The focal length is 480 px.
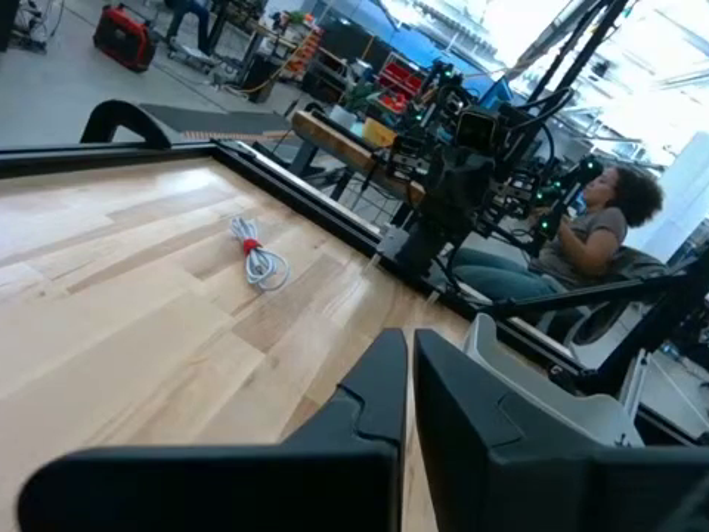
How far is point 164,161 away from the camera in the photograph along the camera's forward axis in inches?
25.71

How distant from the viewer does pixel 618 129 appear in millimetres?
4689

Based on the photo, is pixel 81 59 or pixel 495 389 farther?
pixel 81 59

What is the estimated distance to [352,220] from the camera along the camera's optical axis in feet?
2.699

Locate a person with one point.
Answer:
(594, 226)

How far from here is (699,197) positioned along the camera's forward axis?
4241 millimetres

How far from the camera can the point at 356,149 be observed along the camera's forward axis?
1.709 metres

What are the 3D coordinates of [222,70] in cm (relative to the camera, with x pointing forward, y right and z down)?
(556.8, -151.4, -225.1)

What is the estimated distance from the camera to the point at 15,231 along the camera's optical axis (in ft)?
1.256

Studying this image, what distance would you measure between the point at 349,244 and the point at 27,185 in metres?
0.435

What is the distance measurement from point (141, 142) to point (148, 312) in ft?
1.068

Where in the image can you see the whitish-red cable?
(257,262)

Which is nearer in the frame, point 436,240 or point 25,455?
point 25,455

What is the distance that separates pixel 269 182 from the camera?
2.535ft

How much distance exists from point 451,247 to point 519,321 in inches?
7.07

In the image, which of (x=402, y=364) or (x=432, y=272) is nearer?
(x=402, y=364)

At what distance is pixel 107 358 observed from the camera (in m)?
0.323

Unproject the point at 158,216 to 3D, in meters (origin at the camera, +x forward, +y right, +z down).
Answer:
(0.520, -0.208, -0.053)

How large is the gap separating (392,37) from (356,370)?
5.079m
